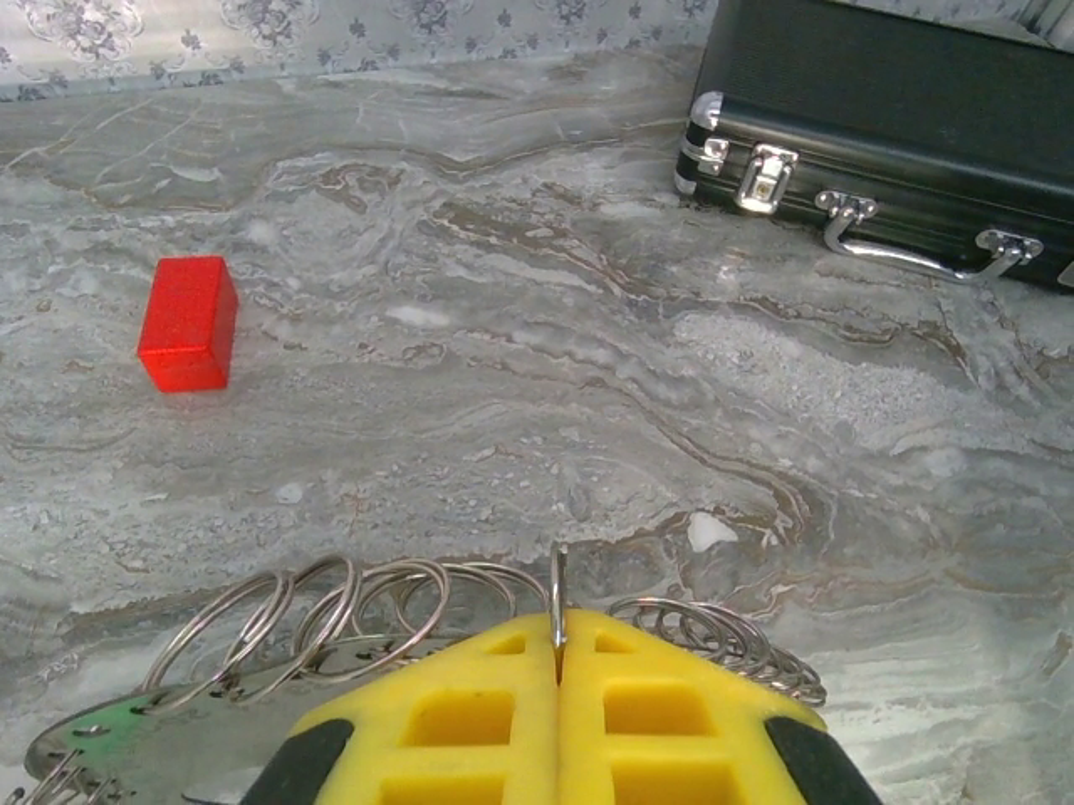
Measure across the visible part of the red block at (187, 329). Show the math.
Real span ≈ 6.4 cm
Endpoints: (187, 257), (187, 391)
Apparent span = 391 − 257 = 134 px
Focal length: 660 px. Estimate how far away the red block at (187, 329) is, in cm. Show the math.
Distance from the camera = focal length × real span / apparent span = 660 × 6.4 / 134 = 31.5 cm
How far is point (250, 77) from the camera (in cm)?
48.5
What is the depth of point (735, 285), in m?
0.381
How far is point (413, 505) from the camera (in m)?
0.280
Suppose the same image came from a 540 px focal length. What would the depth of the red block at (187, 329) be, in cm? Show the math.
Distance from the camera = focal length × real span / apparent span = 540 × 6.4 / 134 = 25.8 cm
